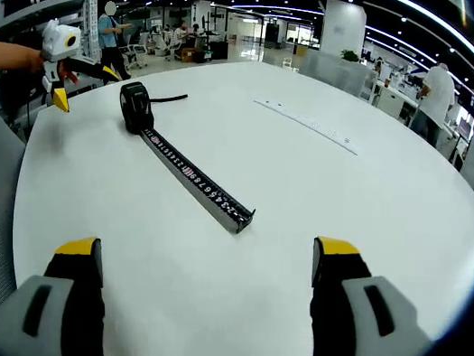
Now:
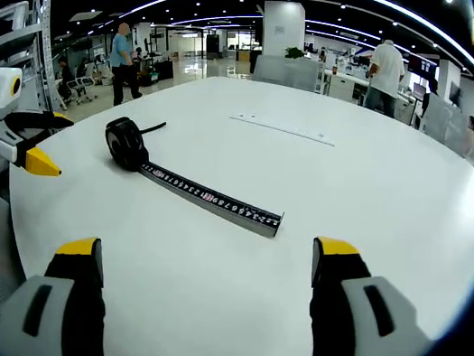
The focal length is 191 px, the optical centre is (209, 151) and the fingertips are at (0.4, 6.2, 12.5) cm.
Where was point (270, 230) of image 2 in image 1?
[234, 225]
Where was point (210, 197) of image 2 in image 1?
[190, 172]
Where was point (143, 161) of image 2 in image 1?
[146, 126]
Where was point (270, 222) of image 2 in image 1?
[236, 216]
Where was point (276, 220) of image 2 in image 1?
[245, 216]
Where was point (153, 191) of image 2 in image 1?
[145, 155]
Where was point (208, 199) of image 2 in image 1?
[186, 173]
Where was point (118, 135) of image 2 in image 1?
[127, 98]
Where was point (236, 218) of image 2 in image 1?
[205, 200]
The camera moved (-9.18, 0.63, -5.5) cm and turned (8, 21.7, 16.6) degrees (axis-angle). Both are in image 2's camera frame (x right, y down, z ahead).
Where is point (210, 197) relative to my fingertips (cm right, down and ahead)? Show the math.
In image 1: (190, 172)
Lens distortion: small
Without the rotation = (190, 172) rotated by (-8, -21.7, -16.6) degrees = (122, 220)
Disparity in x = 122 - 210 = -88 px
Pixels from centre = 122 - 209 = -87 px
Depth = (focal length * move right - pixels from centre * move ahead) / disparity = (191 * (-9.18) - (-87) * (-5.5)) / (-88) = (-1753.38 - 478.5) / (-88) = -2231.88 / (-88) = 25.4 cm
Right of the camera = (x - centre x) * depth / focal length = (210 - 209) * 25.4 / 191 = 0.1 cm
Down from the camera = (y - centre y) * depth / focal length = (197 - 151) * 25.4 / 191 = 6.1 cm
Offset = (right, down, depth) - fingertips = (0.1, 6.1, 25.4) - (0.4, 6.2, 12.5) = (-0.3, -0.1, 12.9) cm
If I closed now, would that point be between the fingertips? no
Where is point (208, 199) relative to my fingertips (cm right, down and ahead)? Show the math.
In image 1: (186, 173)
Lens distortion: small
Without the rotation = (186, 173) rotated by (-8, -21.7, -16.6) degrees = (117, 223)
Disparity in x = 117 - 208 = -91 px
Pixels from centre = 117 - 209 = -92 px
Depth = (focal length * move right - pixels from centre * move ahead) / disparity = (191 * (-9.18) - (-92) * (-5.5)) / (-91) = (-1753.38 - 506) / (-91) = -2259.38 / (-91) = 24.8 cm
Right of the camera = (x - centre x) * depth / focal length = (208 - 209) * 24.8 / 191 = -0.1 cm
Down from the camera = (y - centre y) * depth / focal length = (199 - 151) * 24.8 / 191 = 6.2 cm
Offset = (right, down, depth) - fingertips = (-0.1, 6.2, 24.8) - (0.4, 6.2, 12.5) = (-0.5, 0.0, 12.3) cm
If I closed now, would that point be between the fingertips? no
